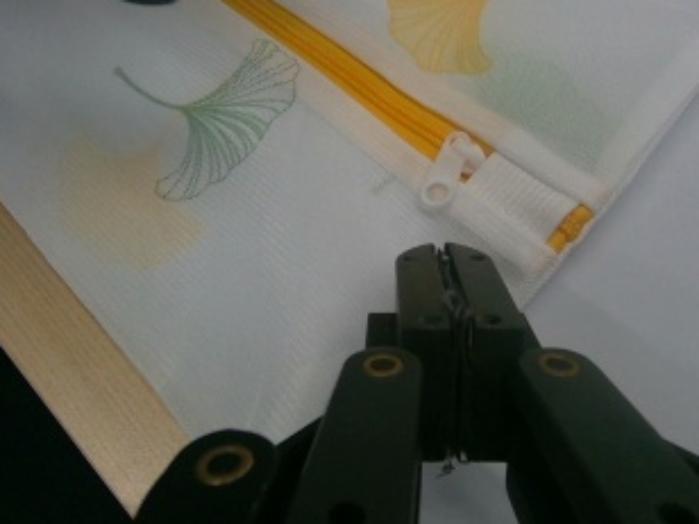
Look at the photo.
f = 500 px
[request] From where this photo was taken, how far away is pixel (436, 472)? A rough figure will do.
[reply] I'd say 10 cm.
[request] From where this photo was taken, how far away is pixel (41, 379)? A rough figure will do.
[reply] I'd say 15 cm.
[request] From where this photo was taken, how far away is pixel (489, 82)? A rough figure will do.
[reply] I'd say 13 cm.
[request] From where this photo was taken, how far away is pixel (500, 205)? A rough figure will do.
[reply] I'd say 11 cm.
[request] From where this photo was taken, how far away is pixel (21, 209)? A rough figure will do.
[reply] I'd say 15 cm.
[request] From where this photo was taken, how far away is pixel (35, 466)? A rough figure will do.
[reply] I'd say 14 cm.
